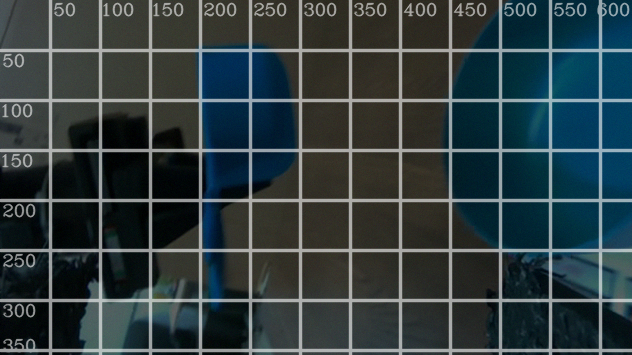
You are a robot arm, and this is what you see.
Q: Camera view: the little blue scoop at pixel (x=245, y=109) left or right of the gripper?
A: Left.
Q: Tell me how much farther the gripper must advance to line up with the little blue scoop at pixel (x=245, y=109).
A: Around 13.7 cm.
